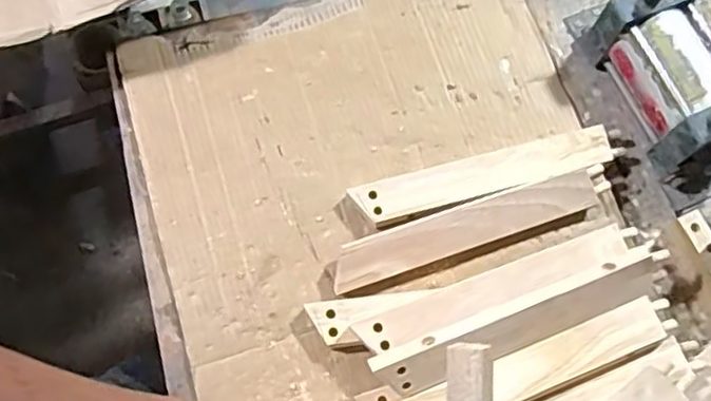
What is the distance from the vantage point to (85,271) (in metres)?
1.45

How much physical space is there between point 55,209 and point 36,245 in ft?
0.28

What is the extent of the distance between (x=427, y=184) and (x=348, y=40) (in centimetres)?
19.6

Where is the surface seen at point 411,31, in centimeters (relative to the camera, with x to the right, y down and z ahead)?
(6.6, -19.7, 79.4)

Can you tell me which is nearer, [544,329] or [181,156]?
[544,329]

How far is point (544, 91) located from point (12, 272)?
1.18 meters

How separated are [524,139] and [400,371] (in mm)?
294

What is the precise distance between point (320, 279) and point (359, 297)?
5.0cm

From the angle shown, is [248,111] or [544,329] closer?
[544,329]

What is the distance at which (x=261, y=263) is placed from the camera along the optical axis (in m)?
0.71

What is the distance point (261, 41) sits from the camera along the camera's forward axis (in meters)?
0.78

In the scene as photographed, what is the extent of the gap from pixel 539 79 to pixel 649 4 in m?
0.14

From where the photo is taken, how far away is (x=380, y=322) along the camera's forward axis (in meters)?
0.66

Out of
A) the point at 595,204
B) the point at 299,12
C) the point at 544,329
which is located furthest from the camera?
the point at 299,12

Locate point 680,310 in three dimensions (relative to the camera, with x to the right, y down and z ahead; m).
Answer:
(0.340, 0.115, 0.711)

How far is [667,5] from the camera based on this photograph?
71.6 centimetres

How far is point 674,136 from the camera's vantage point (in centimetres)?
69.5

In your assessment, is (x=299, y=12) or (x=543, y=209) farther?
(x=299, y=12)

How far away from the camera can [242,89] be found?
2.501 feet

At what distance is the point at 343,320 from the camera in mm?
675

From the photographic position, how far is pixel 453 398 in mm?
351

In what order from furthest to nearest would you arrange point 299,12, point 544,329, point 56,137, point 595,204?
point 56,137, point 299,12, point 595,204, point 544,329

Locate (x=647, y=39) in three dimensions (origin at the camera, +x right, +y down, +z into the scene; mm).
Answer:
(305, -168, 712)
